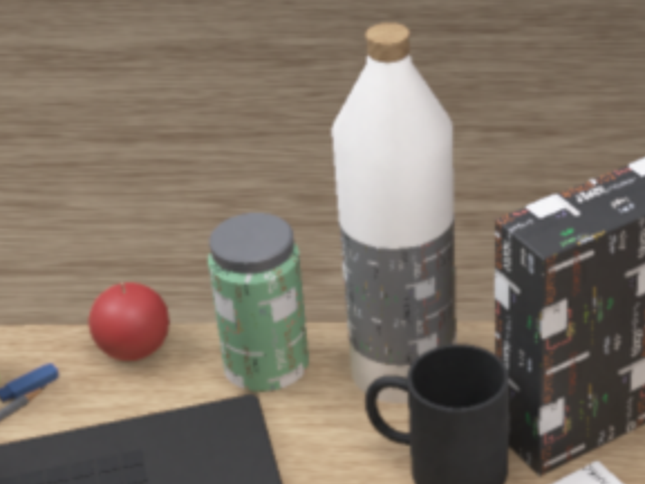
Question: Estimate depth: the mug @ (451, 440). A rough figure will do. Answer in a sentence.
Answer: Seen from the camera, the mug @ (451, 440) lies at a depth of 107 cm.

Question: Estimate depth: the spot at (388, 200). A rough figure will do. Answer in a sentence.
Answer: Seen from the camera, the spot at (388, 200) lies at a depth of 109 cm.

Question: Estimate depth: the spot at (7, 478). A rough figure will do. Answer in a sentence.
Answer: Seen from the camera, the spot at (7, 478) lies at a depth of 115 cm.

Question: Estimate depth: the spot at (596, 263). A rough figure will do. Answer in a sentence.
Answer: Seen from the camera, the spot at (596, 263) lies at a depth of 103 cm.

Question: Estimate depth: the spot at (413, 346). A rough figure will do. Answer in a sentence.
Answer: Seen from the camera, the spot at (413, 346) lies at a depth of 117 cm.

